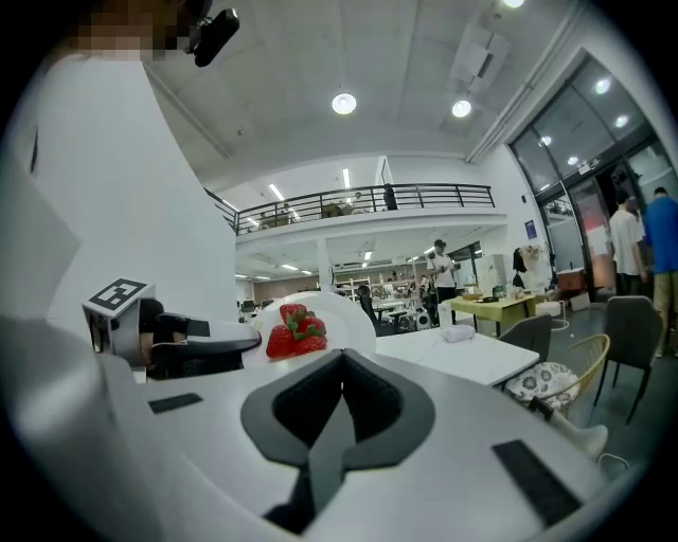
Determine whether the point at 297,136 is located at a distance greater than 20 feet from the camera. no
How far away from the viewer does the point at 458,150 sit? The point at 458,150 sits about 12.6 feet away.
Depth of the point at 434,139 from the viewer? About 12.5 feet.
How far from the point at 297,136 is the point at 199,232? Close to 15.1 feet.
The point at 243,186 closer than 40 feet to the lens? yes
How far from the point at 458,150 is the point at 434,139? Around 3.0 feet, point to point.
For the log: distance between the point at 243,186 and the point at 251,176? Looks like 6.4 feet.
